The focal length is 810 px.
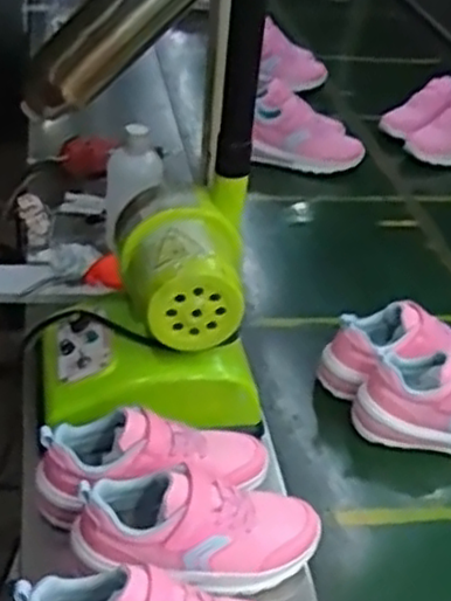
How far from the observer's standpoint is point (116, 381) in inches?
31.68

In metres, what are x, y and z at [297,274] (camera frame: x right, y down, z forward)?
(0.110, -0.039, 1.255)

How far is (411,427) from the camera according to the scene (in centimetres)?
89.6

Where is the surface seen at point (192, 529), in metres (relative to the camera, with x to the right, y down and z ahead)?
(-0.028, 0.192, 0.664)

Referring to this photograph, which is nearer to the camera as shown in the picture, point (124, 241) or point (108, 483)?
point (108, 483)

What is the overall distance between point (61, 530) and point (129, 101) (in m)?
1.110

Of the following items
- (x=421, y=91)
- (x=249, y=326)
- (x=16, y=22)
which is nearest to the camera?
(x=249, y=326)

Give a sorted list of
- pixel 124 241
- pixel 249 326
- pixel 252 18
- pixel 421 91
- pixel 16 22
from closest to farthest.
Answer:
1. pixel 252 18
2. pixel 124 241
3. pixel 249 326
4. pixel 421 91
5. pixel 16 22

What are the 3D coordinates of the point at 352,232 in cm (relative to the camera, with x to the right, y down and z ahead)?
(20.1, -10.7, 130.4)

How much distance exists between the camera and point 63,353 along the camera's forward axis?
0.847 meters

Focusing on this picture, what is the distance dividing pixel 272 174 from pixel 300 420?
1.810ft

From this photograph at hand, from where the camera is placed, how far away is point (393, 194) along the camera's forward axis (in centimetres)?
137.4

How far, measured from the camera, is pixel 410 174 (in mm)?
1532

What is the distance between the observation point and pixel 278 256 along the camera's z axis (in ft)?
4.146

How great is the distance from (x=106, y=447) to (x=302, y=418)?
271 mm

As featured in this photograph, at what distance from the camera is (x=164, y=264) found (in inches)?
30.29

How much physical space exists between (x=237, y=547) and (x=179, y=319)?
22.3 centimetres

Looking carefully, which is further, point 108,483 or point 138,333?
point 138,333

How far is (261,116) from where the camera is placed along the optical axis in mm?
1450

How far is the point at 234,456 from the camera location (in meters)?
0.784

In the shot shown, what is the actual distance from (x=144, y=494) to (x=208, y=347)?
0.169 metres

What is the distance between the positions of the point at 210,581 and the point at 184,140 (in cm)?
89.6

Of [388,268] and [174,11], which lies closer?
[174,11]
